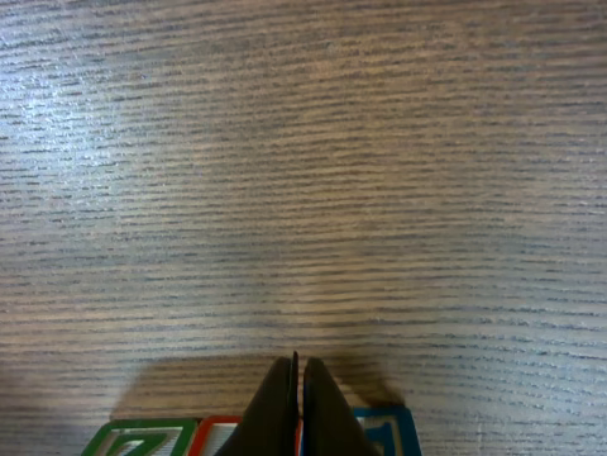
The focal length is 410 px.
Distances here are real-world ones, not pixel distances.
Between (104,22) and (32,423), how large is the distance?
0.386ft

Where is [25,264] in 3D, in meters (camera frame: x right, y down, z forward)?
(-0.075, 0.010, 0.110)

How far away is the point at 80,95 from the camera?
0.097 meters

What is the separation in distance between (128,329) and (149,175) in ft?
0.144

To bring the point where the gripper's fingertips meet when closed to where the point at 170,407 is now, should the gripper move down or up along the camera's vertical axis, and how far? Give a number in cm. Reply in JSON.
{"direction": "down", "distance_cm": 1.7}

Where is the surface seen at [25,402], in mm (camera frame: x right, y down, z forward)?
(-84, 52, 122)

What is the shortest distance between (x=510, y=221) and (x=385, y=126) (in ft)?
0.122

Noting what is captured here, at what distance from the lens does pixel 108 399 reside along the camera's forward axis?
119 millimetres

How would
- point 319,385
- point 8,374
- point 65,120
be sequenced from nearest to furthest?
point 319,385 → point 65,120 → point 8,374

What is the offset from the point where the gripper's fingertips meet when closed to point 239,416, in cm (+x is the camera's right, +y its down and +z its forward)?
(-1.7, 1.9, 2.2)

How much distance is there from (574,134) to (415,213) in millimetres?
39

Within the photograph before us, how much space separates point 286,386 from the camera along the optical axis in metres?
0.076

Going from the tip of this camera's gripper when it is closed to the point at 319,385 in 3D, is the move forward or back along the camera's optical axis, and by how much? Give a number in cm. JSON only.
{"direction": "back", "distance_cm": 1.9}

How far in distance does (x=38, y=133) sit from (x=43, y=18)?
0.027m

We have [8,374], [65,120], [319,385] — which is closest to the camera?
[319,385]

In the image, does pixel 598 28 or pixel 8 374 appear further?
pixel 8 374

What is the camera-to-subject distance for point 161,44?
93 mm

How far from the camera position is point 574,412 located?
109mm

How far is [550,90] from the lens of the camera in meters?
0.089

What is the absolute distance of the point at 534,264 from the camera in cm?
9.9

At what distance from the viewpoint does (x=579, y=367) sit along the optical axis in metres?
0.105

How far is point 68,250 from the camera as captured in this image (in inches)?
4.25

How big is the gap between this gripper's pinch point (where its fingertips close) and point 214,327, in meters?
0.029

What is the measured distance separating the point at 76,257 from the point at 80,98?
41 millimetres

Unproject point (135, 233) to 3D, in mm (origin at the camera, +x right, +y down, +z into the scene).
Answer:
(-43, 1, 105)

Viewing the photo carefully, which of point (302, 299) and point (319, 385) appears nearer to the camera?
point (319, 385)
